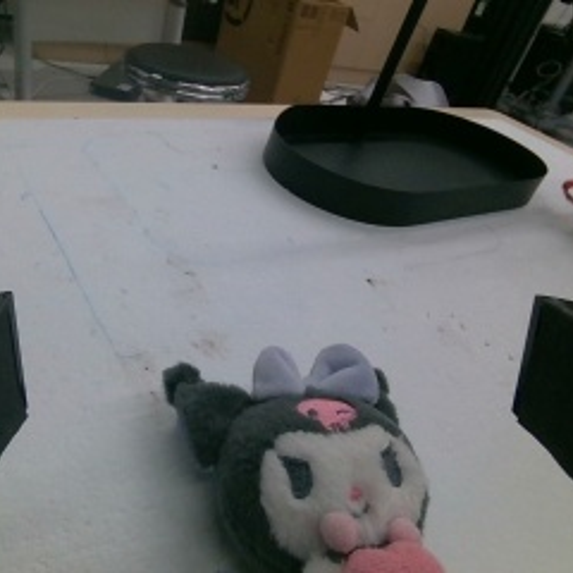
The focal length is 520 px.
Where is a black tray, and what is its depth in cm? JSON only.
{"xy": [390, 165], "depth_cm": 48.3}
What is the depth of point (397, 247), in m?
0.364
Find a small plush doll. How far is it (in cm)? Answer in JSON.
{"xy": [299, 442], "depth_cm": 15.4}
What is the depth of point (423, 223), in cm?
39.9
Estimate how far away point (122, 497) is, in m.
0.181
